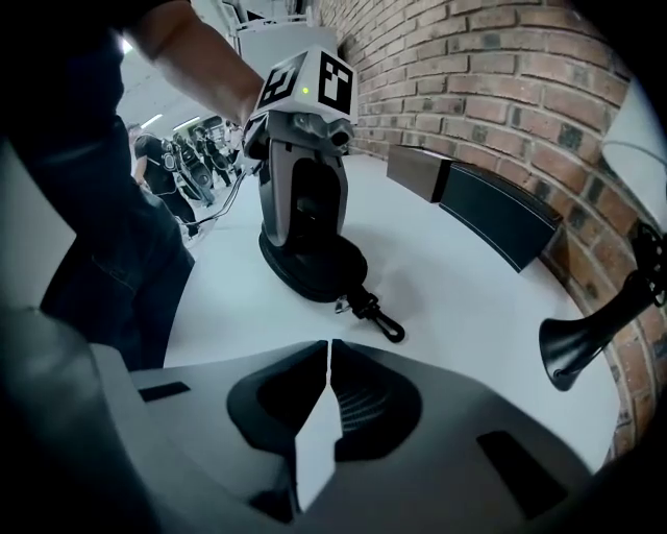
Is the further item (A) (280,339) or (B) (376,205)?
(B) (376,205)

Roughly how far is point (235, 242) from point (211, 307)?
0.134 meters

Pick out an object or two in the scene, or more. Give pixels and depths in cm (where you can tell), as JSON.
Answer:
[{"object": "brick wall", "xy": [500, 85]}, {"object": "black snap clip", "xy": [377, 315], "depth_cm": 13.8}, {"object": "counter", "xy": [469, 301], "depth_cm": 13.9}, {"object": "case", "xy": [312, 273], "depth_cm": 13.7}]

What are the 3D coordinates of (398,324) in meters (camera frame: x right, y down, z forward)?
(0.059, 0.055, 0.131)

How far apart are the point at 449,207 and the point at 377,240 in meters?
0.190

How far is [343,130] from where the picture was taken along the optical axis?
13.0 centimetres

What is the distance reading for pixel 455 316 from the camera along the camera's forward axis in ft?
0.430

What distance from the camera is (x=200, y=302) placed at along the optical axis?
0.167m

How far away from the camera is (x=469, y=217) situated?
22.3 centimetres

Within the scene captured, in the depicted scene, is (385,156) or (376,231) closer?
(376,231)

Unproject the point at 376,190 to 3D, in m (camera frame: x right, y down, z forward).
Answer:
(0.108, -0.185, 0.361)

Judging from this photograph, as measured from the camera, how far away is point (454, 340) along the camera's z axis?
11.5 centimetres

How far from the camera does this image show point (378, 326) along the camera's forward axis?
0.444 feet

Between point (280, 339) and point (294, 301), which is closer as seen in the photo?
point (280, 339)

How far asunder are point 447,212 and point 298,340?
34.7 centimetres

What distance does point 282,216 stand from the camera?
0.128m

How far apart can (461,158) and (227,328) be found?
0.574 metres

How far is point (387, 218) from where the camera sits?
26.5 centimetres
